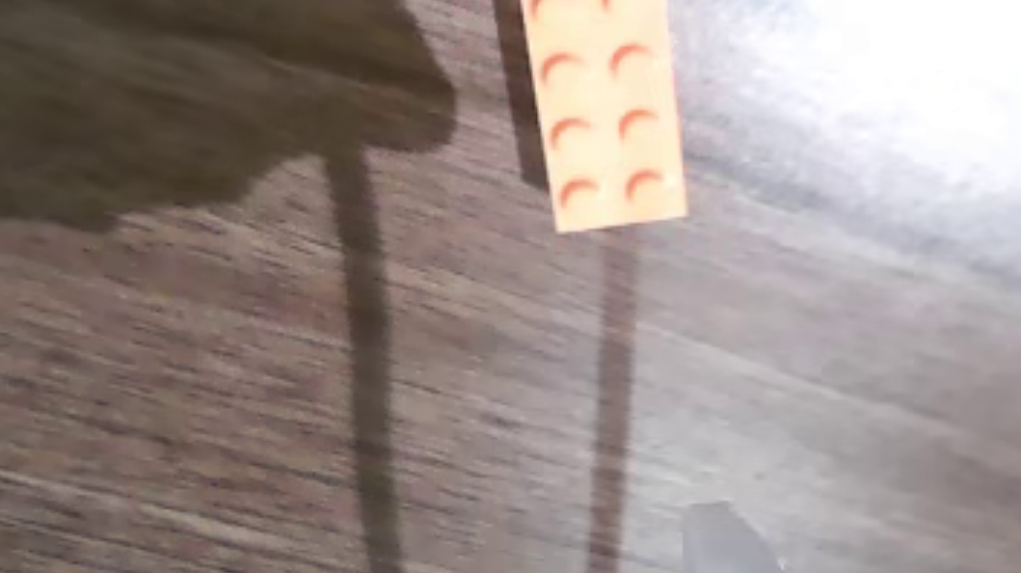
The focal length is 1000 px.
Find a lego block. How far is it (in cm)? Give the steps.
Pixel: (603, 85)
Opposite edges: (536, 98), (673, 79)
Size in pixels = sqrt((673 - 536)**2 + (98 - 79)**2) = 138 px
Real size ~ 1.7 cm
Distance = focal length * real size / size in pixels = 1000 * 1.7 / 138 = 12.3 cm
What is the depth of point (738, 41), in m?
0.130
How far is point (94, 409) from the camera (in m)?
0.154
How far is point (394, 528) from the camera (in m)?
0.165
